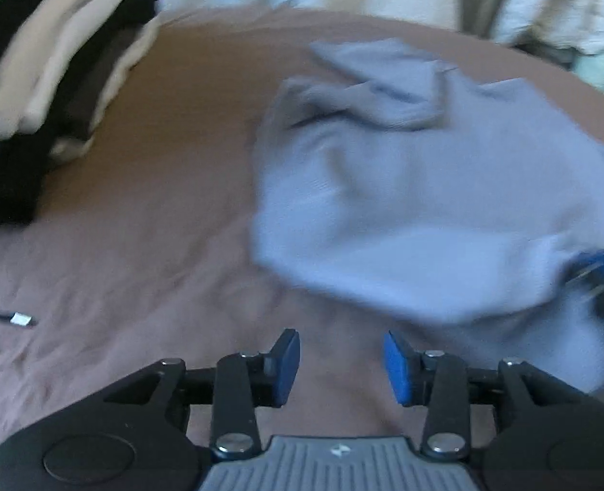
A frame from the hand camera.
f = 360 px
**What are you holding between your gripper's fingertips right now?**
Nothing

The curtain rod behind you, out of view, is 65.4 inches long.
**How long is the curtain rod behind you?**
The curtain rod is 65.4 inches long.

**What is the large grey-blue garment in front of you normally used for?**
Wearing on the body

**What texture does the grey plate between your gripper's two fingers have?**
Parallel ridges

**The brown bedsheet located at (141, 256) — depth in metres? Digits only.**
0.264

